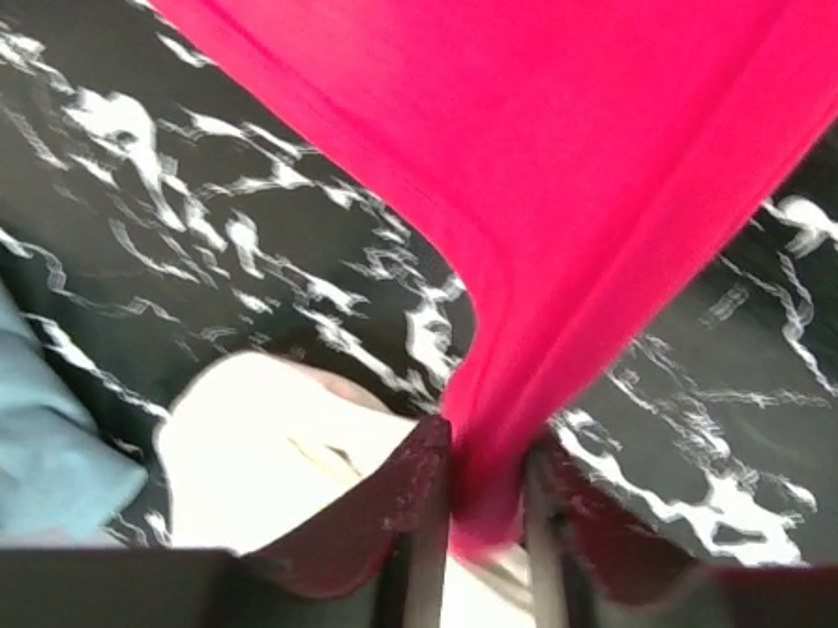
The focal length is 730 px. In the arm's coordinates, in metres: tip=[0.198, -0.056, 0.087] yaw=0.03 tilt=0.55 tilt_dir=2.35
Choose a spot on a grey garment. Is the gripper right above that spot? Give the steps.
Grey garment: at (59, 482)
Where the gripper would land: (596, 292)
Offset right in the picture ≈ -0.238 m
Offset up in the picture ≈ -0.127 m
Picture right, in the arm's axes = (cos(yaw), sin(yaw)) = (cos(0.03), sin(0.03)) = (1.000, 0.030)
Picture up, in the arm's axes = (-sin(yaw), cos(yaw)) = (-0.030, 1.000)
Move = offset right * picture right + offset up * picture up = -0.238 * (1.000, 0.030) + (-0.127) * (-0.030, 1.000) = (-0.234, -0.134) m
Goal = tip + move = (0.198, -0.056) + (-0.234, -0.134) = (-0.036, -0.190) m
Length of the move = sqrt((-0.234)^2 + (-0.134)^2) = 0.270 m
Lined up (within 0.02 m)? 0.270 >= 0.02, so no
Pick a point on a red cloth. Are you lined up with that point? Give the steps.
Red cloth: at (572, 74)
Where the gripper would land: (596, 292)
Offset right in the picture ≈ -0.009 m
Offset up in the picture ≈ 0.061 m
Picture right, in the arm's axes = (cos(yaw), sin(yaw)) = (cos(0.03), sin(0.03)) = (1.000, 0.030)
Picture up, in the arm's axes = (-sin(yaw), cos(yaw)) = (-0.030, 1.000)
Move = offset right * picture right + offset up * picture up = -0.009 * (1.000, 0.030) + 0.061 * (-0.030, 1.000) = (-0.011, 0.061) m
Goal = tip + move = (0.198, -0.056) + (-0.011, 0.061) = (0.187, 0.005) m
Length of the move = sqrt((-0.011)^2 + 0.061^2) = 0.062 m
Lined up (within 0.02 m)? 0.062 >= 0.02, so no
